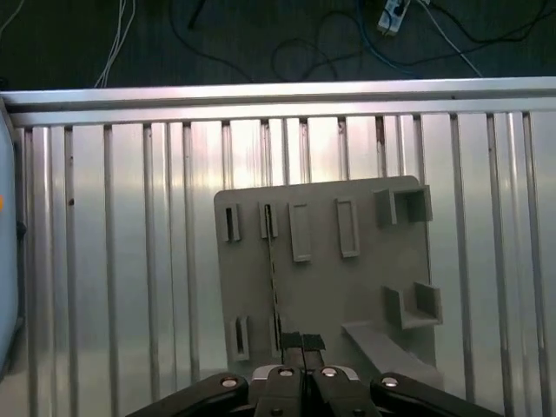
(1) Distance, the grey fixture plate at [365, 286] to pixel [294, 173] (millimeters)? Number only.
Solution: 133
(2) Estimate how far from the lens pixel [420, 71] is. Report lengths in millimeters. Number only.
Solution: 1212
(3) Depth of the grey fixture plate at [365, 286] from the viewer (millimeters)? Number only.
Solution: 341
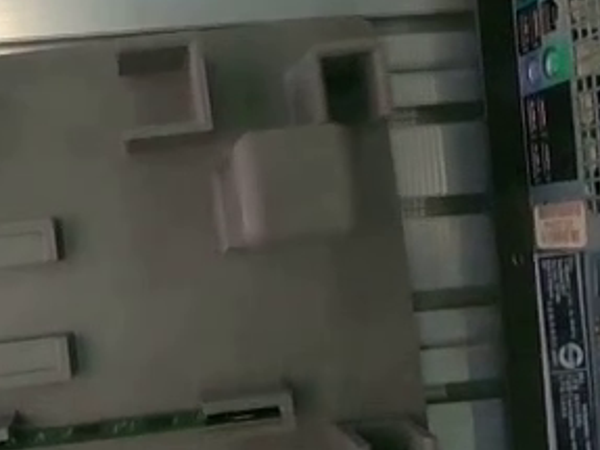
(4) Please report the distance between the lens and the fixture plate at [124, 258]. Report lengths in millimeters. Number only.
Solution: 334
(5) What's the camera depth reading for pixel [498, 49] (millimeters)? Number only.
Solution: 354
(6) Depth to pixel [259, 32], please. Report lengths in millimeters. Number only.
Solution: 348
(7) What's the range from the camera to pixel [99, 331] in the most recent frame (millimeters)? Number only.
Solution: 331
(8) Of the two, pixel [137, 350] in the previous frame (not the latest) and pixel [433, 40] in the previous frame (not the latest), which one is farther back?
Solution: pixel [433, 40] in the previous frame (not the latest)
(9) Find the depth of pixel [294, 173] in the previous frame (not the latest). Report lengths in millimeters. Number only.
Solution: 351
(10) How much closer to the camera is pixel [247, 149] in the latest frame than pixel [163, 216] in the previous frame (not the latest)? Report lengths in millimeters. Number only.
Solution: 138
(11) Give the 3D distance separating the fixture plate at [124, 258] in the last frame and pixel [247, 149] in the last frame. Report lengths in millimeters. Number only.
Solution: 142
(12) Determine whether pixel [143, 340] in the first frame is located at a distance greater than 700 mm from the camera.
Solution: no
